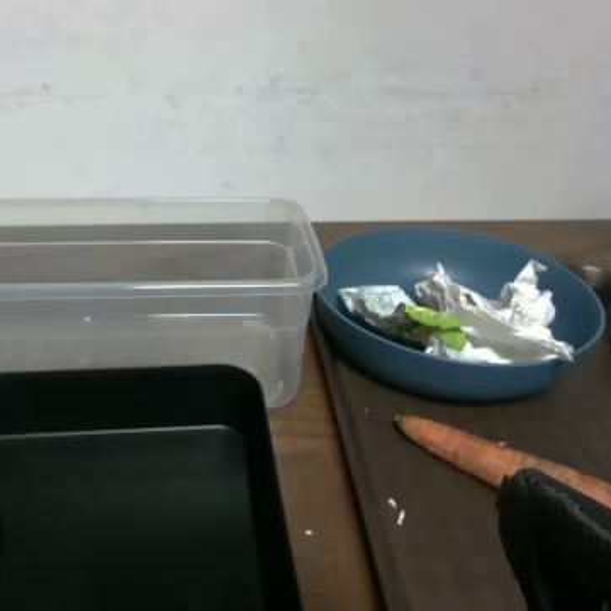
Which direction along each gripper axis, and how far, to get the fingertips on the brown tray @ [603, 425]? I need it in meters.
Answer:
It's 0.226 meters right, 0.148 meters down and 0.207 meters forward in the gripper's frame.
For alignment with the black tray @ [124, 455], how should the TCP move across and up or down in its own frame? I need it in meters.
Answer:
Move 0.070 meters left and 0.146 meters down.
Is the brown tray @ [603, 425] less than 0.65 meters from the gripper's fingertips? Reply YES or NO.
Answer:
YES
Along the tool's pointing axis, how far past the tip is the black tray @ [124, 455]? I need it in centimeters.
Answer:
Something like 17.8 centimeters.
